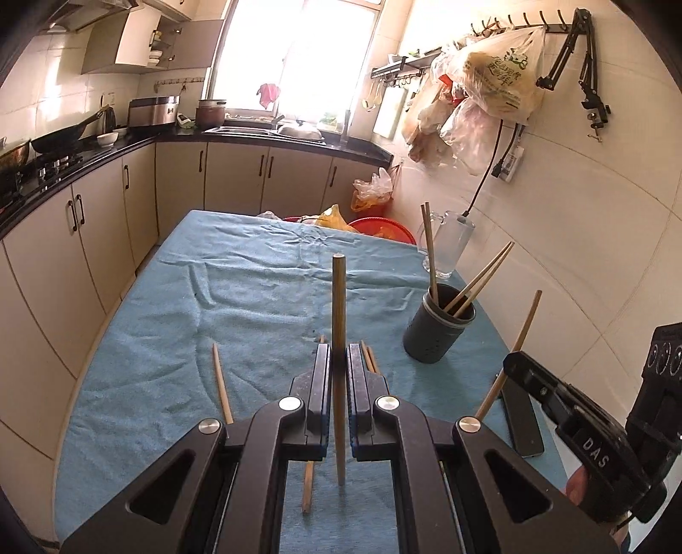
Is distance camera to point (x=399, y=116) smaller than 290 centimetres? yes
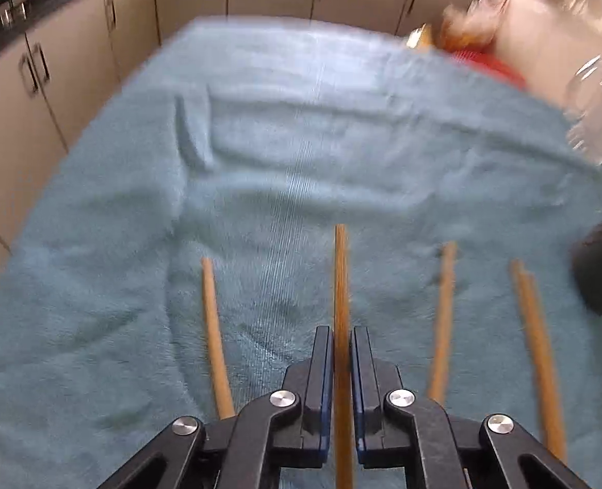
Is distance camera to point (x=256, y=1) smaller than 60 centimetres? no
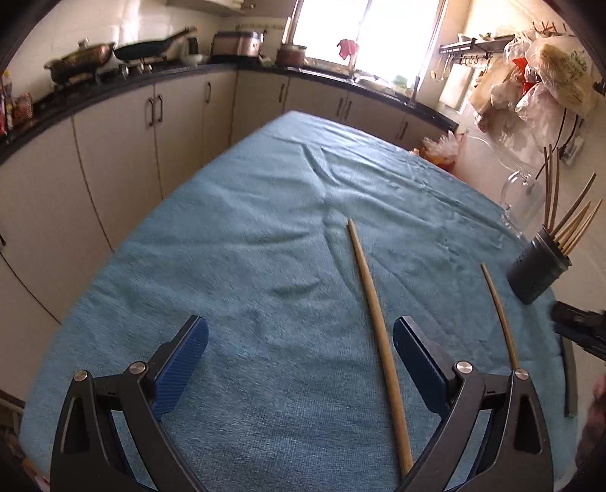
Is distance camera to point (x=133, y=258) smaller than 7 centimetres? no
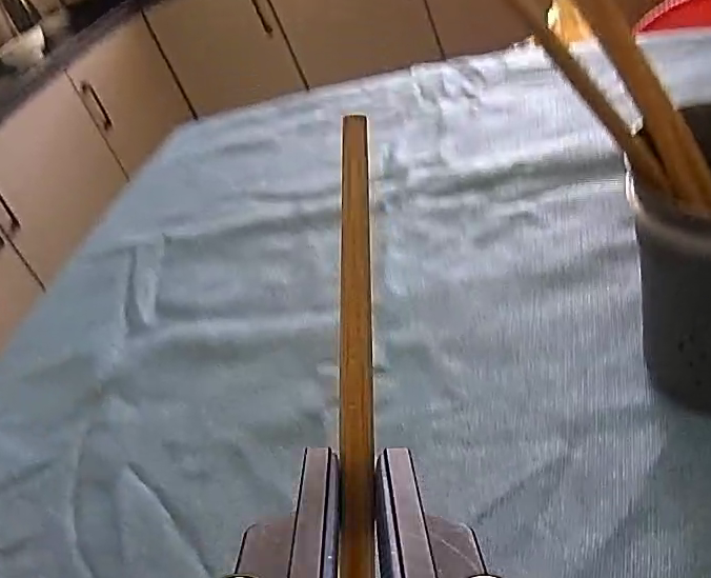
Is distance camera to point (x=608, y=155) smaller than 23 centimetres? no
